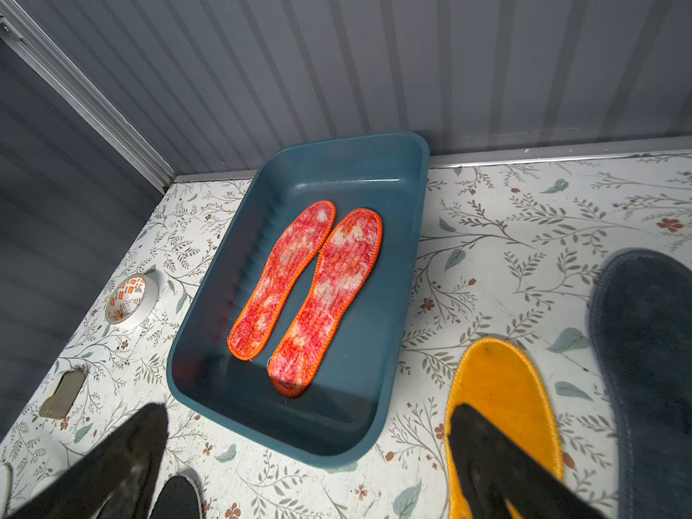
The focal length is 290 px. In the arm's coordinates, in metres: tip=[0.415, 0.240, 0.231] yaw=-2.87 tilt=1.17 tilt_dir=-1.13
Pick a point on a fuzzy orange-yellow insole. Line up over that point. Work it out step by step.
Fuzzy orange-yellow insole: pixel (497, 382)
Where the gripper would land: (405, 473)
Error right in the picture ≈ 0.091 m
Error up in the picture ≈ 0.059 m
Picture right, in the arm's axes = (cos(yaw), sin(yaw)) = (cos(-2.87), sin(-2.87)) = (-0.963, -0.268)
Picture up, in the arm's axes = (-sin(yaw), cos(yaw)) = (0.268, -0.963)
Move = error right × picture right + error up × picture up = 0.091 × (-0.963, -0.268) + 0.059 × (0.268, -0.963) = (-0.072, -0.081) m
Target = tip + move = (0.415, 0.240) + (-0.072, -0.081) = (0.343, 0.159) m
Length of the move = √((-0.072)² + (-0.081)²) = 0.108 m
Lined up to begin with (within 0.02 m)? 0.108 ≥ 0.02, so no
